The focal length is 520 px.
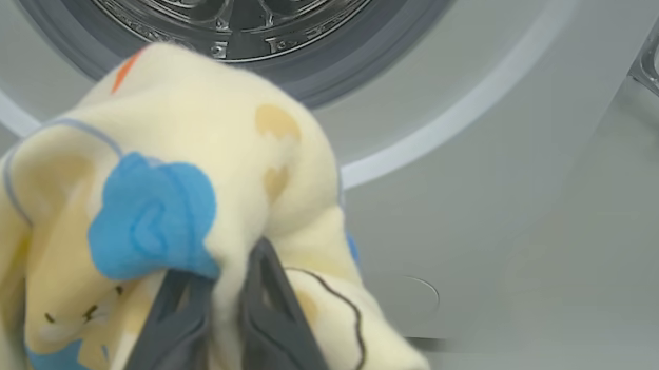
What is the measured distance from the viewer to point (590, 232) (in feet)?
2.791

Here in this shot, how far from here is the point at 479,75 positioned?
40.4cm

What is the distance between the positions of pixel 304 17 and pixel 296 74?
0.043 m

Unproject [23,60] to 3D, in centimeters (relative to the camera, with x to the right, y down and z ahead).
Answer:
(-22.5, -9.2, 34.5)

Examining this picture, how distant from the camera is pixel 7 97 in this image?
1.184 feet

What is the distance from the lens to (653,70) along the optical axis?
3.796ft

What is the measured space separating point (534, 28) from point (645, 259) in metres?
0.576

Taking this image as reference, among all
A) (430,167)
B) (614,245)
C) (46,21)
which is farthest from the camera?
(614,245)

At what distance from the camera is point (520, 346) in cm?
66.5

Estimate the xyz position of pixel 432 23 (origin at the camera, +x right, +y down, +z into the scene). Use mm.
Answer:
(70, -112, 378)

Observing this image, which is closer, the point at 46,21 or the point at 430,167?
the point at 46,21

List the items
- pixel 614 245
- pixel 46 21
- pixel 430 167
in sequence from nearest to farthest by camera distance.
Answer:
pixel 46 21, pixel 430 167, pixel 614 245

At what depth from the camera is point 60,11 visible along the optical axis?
32.6cm

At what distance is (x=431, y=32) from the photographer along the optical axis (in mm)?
382

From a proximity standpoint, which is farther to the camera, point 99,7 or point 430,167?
point 430,167

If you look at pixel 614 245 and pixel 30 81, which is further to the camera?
pixel 614 245

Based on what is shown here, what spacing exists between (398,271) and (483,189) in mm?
119

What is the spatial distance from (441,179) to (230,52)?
20.1cm

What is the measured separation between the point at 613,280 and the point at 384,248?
1.415 feet

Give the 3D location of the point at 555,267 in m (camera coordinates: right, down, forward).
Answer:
(0.301, 0.112, 0.780)

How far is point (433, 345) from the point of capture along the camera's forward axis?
0.641 m

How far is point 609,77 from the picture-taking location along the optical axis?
1.328ft

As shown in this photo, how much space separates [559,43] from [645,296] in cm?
52.1
